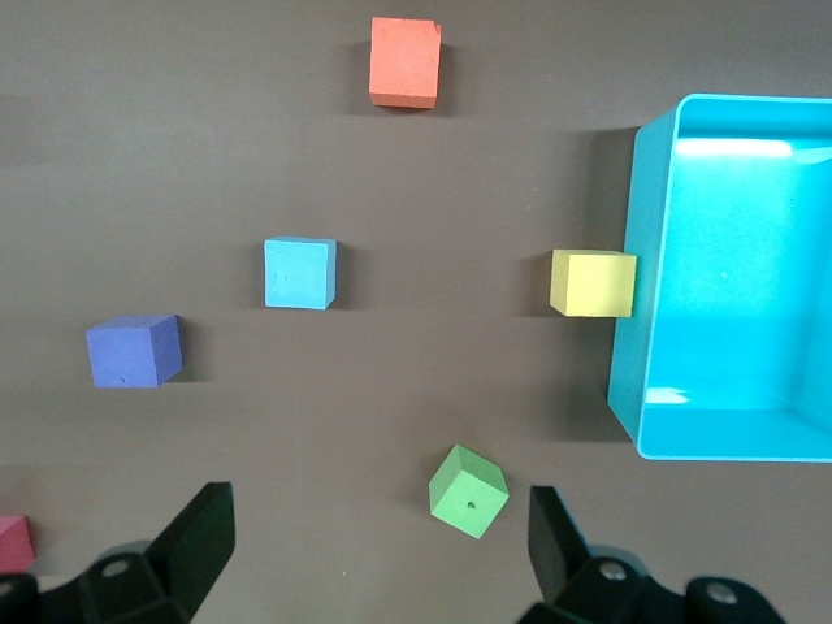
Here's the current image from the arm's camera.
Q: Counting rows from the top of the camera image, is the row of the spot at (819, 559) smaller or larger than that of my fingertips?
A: The row number is larger for the spot at (819, 559).
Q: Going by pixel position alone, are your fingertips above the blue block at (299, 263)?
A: No.
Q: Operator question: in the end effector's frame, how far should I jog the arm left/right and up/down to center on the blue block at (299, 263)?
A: The in-plane displacement from the gripper axis to the blue block at (299, 263) amounts to 9.8 centimetres to the left and 7.1 centimetres up.
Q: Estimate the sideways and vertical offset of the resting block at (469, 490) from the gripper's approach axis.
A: You'd move 6.6 centimetres to the right and 16.4 centimetres down.
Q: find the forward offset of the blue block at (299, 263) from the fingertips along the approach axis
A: About 31.8 centimetres, forward only.
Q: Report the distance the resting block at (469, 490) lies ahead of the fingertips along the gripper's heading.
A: 34.0 centimetres ahead.
